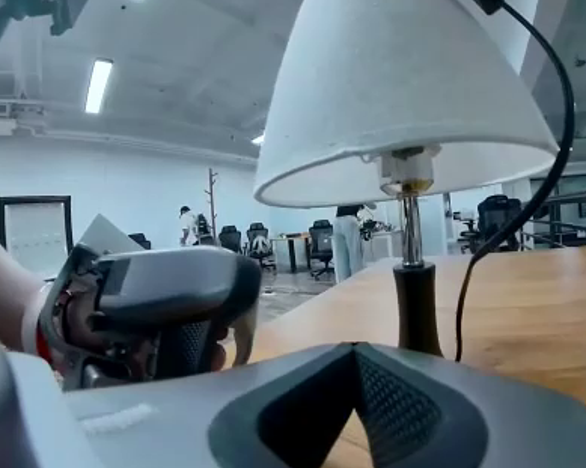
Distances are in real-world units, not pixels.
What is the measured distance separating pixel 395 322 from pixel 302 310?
0.634 ft

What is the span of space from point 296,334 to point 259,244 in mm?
4578

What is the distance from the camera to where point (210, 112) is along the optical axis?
459.4cm

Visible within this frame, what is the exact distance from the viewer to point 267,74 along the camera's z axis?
11.534 feet

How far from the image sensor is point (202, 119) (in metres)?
4.862

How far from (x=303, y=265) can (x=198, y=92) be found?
3.894m

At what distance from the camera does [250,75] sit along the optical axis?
3.539 metres

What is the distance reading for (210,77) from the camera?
11.430 feet

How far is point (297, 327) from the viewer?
0.401 m

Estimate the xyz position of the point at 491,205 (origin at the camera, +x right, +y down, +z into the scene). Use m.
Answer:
(2.218, -0.329, 1.928)

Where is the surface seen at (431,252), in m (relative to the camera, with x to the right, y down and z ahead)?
(2.478, 0.347, 3.596)

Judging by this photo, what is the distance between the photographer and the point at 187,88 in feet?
12.108

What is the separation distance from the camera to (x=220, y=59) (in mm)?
3071

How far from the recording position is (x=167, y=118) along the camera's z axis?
4439 millimetres

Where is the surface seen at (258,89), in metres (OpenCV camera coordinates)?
(-0.761, -2.672, 3.949)
